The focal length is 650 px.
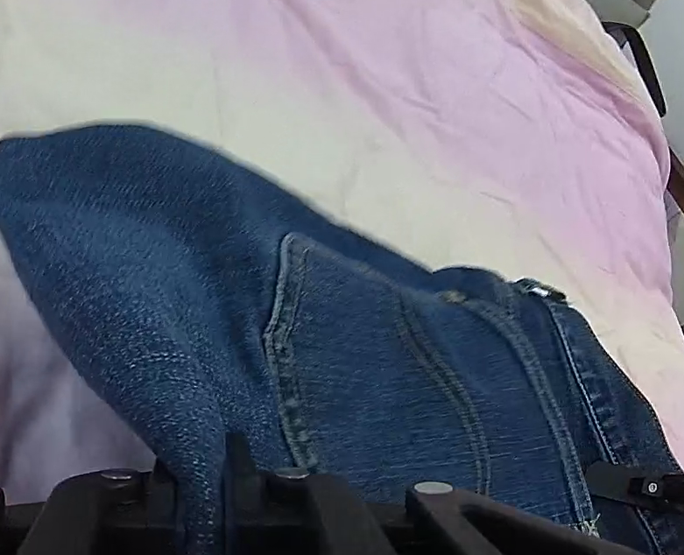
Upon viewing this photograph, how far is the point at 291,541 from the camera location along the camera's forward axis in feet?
0.315

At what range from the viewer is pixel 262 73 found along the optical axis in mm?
447

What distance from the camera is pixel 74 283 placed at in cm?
14.2

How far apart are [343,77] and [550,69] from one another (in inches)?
17.05

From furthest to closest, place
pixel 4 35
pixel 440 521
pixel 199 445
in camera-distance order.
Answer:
pixel 4 35 > pixel 199 445 > pixel 440 521

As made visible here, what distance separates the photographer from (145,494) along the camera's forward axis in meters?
0.101

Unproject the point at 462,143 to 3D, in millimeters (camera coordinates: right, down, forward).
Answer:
(120, -129, 614)

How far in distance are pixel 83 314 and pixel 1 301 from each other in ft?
0.363

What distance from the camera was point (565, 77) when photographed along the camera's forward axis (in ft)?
2.800

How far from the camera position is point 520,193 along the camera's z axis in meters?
0.657

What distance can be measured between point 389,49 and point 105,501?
0.569 m

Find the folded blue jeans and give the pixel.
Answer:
[209,299]

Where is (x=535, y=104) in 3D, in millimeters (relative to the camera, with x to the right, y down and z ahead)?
(244, -209, 758)

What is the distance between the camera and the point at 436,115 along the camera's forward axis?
23.66 inches

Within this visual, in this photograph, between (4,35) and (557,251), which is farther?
(557,251)

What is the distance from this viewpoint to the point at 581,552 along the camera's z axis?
0.261 feet

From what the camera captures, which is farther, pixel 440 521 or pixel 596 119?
pixel 596 119

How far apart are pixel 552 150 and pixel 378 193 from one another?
15.35 inches
